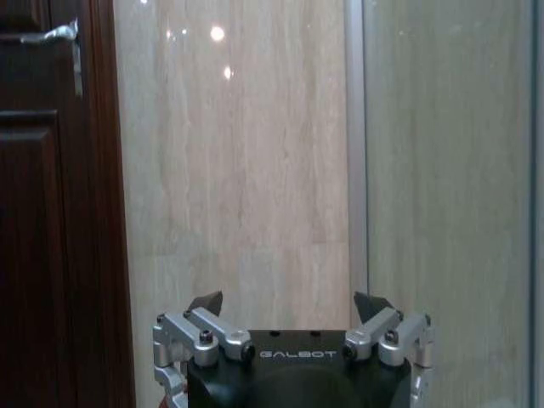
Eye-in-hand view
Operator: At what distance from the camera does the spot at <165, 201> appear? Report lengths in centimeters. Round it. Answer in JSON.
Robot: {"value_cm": 59}
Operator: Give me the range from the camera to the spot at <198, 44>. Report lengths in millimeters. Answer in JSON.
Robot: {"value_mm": 581}
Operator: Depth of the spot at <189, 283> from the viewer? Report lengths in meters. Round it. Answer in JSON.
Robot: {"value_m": 0.60}
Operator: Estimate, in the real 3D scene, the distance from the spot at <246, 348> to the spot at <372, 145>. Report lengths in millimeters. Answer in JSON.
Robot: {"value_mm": 506}
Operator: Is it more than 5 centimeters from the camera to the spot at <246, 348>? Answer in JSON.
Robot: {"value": true}
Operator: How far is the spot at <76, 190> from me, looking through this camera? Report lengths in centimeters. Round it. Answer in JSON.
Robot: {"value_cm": 66}
